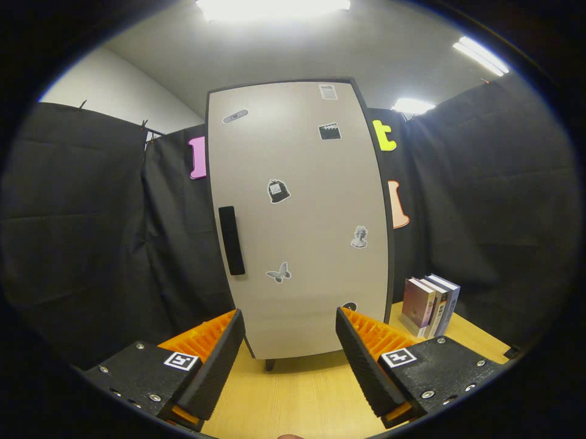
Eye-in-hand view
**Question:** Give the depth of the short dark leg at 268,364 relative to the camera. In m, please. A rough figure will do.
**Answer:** 0.45

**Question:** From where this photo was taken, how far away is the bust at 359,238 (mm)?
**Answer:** 353

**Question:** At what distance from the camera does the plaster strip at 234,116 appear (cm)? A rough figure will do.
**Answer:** 33

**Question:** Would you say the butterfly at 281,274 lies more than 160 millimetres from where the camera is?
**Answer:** Yes.

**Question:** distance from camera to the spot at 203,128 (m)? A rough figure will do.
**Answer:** 1.07

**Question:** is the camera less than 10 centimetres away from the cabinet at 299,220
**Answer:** No.

